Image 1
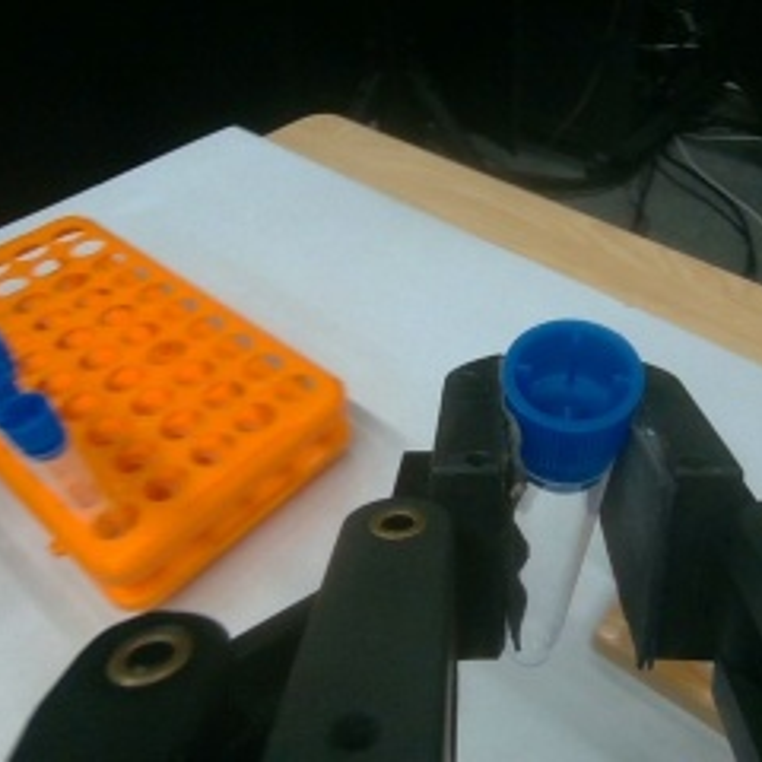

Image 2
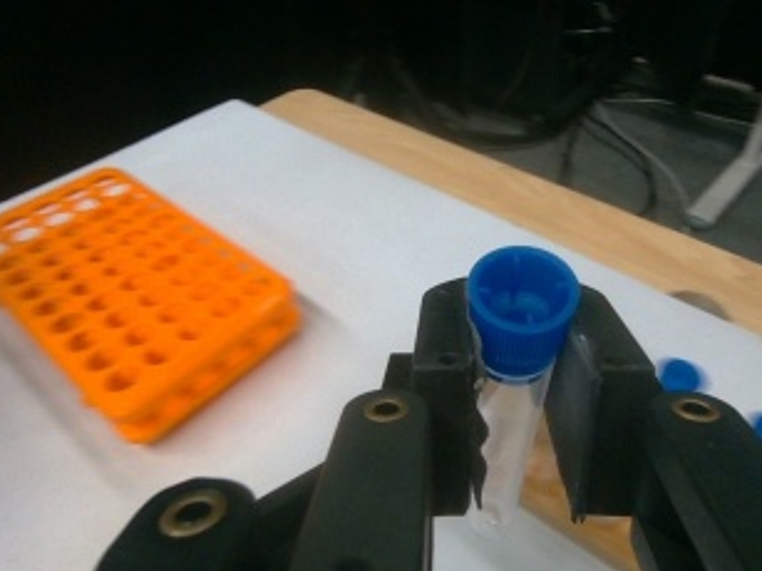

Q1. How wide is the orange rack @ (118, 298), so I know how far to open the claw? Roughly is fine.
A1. Somewhere near 13 cm.

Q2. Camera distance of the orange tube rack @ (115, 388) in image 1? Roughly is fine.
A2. It's about 32 cm away.

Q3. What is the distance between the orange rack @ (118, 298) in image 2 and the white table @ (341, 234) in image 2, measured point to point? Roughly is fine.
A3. They're about 17 cm apart.

